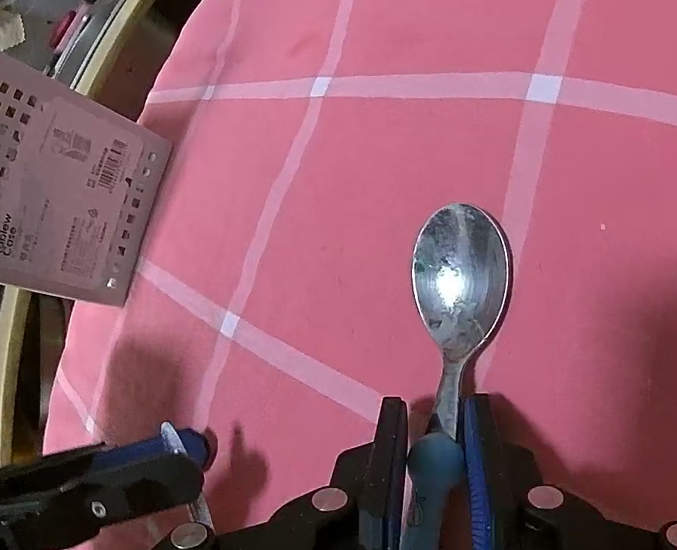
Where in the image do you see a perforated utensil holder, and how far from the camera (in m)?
(45, 195), 0.202 m

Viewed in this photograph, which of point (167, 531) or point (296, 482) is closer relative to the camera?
point (296, 482)

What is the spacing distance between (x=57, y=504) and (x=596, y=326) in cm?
16.6

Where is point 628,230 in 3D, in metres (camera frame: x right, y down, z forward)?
(0.070, -0.012, 0.095)

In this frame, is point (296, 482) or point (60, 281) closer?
point (296, 482)

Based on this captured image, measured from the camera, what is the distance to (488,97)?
129 millimetres

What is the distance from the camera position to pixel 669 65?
9.1 cm

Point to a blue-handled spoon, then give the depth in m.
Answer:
[462, 269], 0.120 m

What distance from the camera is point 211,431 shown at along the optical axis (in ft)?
0.590

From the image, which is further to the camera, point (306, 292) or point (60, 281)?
point (60, 281)

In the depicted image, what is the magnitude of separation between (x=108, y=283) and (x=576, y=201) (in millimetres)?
239

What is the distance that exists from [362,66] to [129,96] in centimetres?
52.9

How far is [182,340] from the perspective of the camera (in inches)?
8.13

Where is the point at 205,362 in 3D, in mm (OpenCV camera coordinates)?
(-59, 37, 192)

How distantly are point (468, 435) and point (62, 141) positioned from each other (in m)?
0.233

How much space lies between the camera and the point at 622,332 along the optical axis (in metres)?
0.092

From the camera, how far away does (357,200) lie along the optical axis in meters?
0.158

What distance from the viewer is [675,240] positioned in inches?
3.41

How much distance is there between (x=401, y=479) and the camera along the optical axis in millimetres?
88
